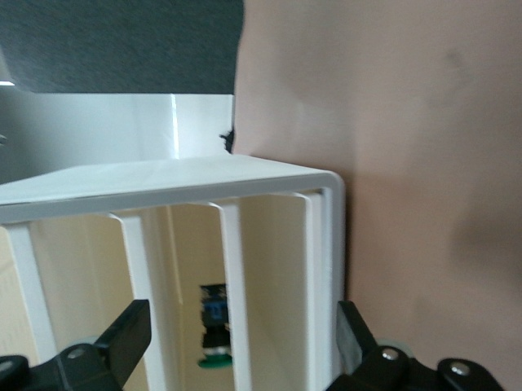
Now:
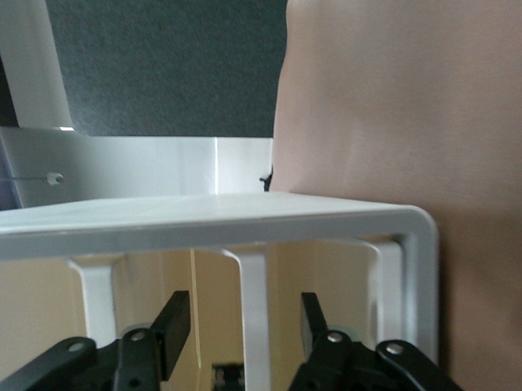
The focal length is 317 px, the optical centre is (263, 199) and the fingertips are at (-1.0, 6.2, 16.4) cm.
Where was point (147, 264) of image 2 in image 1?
[149, 213]
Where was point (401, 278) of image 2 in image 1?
[323, 216]
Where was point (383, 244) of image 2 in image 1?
[312, 195]
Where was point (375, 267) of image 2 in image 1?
[307, 210]
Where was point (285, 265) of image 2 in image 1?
[250, 212]
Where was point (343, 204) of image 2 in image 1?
[287, 170]
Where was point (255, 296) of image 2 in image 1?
[232, 231]
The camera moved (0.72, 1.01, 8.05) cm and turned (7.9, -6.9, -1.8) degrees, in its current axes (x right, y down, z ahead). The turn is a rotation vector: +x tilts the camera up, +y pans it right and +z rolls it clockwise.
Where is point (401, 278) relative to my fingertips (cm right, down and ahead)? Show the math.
Same point in image 1: (323, 216)
Lens distortion: small
Corrected for the turn = (323, 216) rotated by (-7.9, 6.9, 1.8) degrees = (364, 264)
Disparity in x = 364 - 401 = -37 px
Pixels from centre = 364 - 263 = 101 px
Depth = (focal length * move right - pixels from centre * move ahead) / disparity = (317 * 0.72 - 101 * 8.05) / (-37) = (228.24 - 813.05) / (-37) = -584.81 / (-37) = 15.8 cm
Right of the camera = (x - centre x) * depth / focal length = (401 - 263) * 15.8 / 317 = 6.9 cm
Down from the camera = (y - centre y) * depth / focal length = (278 - 199) * 15.8 / 317 = 3.9 cm
From the fingertips = (right, down, depth) - fingertips = (6.9, 3.9, 15.8) - (-1.0, 6.2, 16.4) = (7.9, -2.3, -0.6) cm
Is that point where the fingertips would close? no
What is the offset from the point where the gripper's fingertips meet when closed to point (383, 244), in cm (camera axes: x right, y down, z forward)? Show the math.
Same point in image 1: (312, 195)
Lens distortion: small
Corrected for the turn = (312, 195) rotated by (-7.9, 6.9, 1.8) degrees = (352, 242)
Disparity in x = 352 - 383 = -31 px
Pixels from centre = 352 - 263 = 89 px
Depth = (focal length * move right - pixels from centre * move ahead) / disparity = (317 * 0.72 - 89 * 8.05) / (-31) = (228.24 - 716.45) / (-31) = -488.21 / (-31) = 15.7 cm
Right of the camera = (x - centre x) * depth / focal length = (383 - 263) * 15.7 / 317 = 5.9 cm
Down from the camera = (y - centre y) * depth / focal length = (244 - 199) * 15.7 / 317 = 2.2 cm
From the fingertips = (right, down, depth) - fingertips = (5.9, 2.2, 15.7) - (-1.0, 6.2, 16.4) = (6.9, -4.0, -0.7) cm
Is that point where the fingertips would close? no
